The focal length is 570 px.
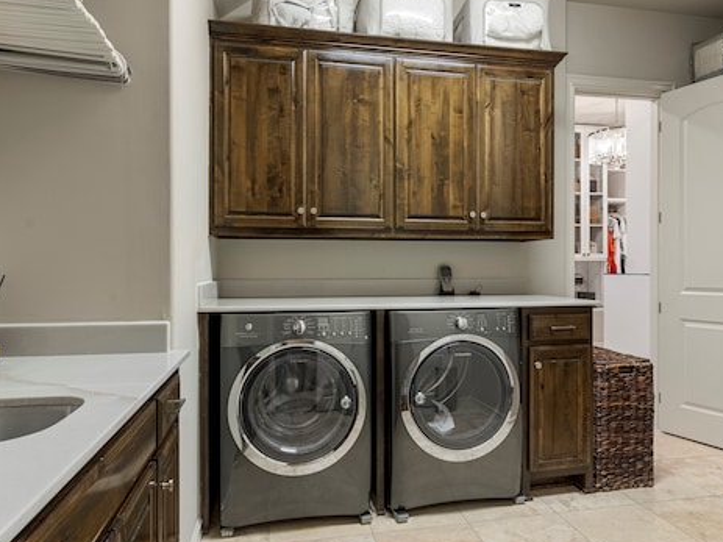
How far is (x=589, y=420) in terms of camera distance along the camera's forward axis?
9.00ft

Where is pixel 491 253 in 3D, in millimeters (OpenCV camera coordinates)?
(766, -102, 3362)

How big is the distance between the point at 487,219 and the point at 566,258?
2.57 feet

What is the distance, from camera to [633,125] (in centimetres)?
463

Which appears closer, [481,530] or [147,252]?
[147,252]

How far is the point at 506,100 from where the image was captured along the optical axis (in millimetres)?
2940

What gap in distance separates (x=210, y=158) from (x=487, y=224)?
1410 millimetres

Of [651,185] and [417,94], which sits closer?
[417,94]

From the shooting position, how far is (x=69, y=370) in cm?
149

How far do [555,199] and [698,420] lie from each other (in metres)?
1.62

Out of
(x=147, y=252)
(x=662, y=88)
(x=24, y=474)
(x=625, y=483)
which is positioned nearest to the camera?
(x=24, y=474)

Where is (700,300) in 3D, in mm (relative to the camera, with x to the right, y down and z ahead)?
(2029, 177, 3389)

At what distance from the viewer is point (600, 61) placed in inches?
139

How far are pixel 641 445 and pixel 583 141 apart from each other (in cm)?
395

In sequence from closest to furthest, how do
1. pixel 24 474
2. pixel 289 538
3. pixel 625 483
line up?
1. pixel 24 474
2. pixel 289 538
3. pixel 625 483

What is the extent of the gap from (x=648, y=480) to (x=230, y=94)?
2766 mm

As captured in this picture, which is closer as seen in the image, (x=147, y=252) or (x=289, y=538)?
(x=147, y=252)

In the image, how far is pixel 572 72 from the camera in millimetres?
3474

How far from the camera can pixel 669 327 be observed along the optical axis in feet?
11.7

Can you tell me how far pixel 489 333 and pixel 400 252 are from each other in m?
0.84

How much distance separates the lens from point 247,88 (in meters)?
2.67

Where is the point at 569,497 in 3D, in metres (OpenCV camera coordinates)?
(1.00, 1.09, 2.73)

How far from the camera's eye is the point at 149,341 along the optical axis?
5.77ft
